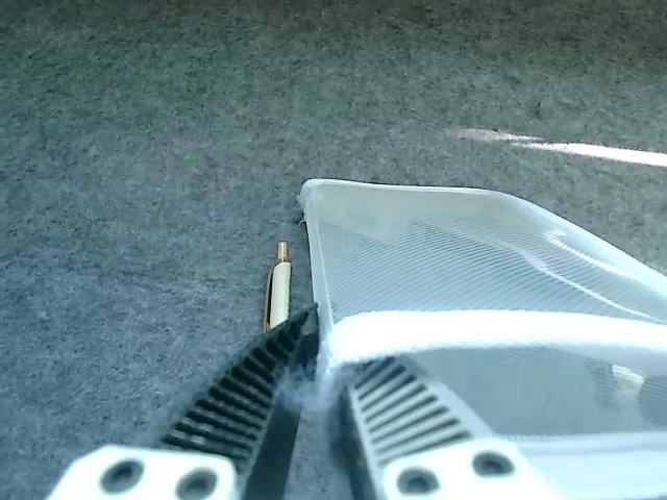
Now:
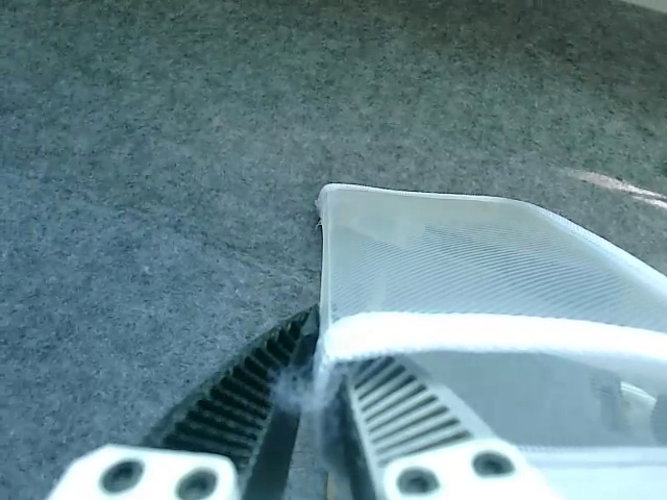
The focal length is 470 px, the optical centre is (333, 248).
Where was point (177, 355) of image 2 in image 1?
[90, 394]
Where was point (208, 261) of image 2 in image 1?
[107, 293]
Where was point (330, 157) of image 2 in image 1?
[215, 164]
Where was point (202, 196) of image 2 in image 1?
[90, 228]
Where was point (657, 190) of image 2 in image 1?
[531, 133]
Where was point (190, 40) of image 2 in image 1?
[51, 74]
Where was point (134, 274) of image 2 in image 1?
[32, 322]
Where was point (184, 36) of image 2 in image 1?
[46, 72]
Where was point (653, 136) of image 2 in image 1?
[521, 84]
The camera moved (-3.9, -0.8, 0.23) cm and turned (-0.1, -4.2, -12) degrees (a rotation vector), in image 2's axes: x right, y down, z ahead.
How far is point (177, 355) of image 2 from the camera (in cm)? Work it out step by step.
In image 1: (90, 394)
Lens distortion: small
Corrected for the turn = (90, 394) rotated by (0.1, 4.2, 12) degrees = (108, 340)
Shift in x = 108 − 177 = -69 px
Pixels from centre = 108 − 333 = -225 px
Depth = (focal length × move right − pixels from centre × move ahead) / shift = (470 × (-3.9) − (-225) × 0.23) / (-69) = (-1833 − (-51.75)) / (-69) = -1781.25 / (-69) = 25.8 cm
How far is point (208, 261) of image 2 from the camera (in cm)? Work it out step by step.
In image 1: (107, 293)
Lens distortion: small
Corrected for the turn = (107, 293) rotated by (0.1, 4.2, 12) degrees = (144, 248)
Shift in x = 144 − 208 = -64 px
Pixels from centre = 144 − 333 = -189 px
Depth = (focal length × move right − pixels from centre × move ahead) / shift = (470 × (-3.9) − (-189) × 0.23) / (-64) = (-1833 − (-43.47)) / (-64) = -1789.53 / (-64) = 28.0 cm
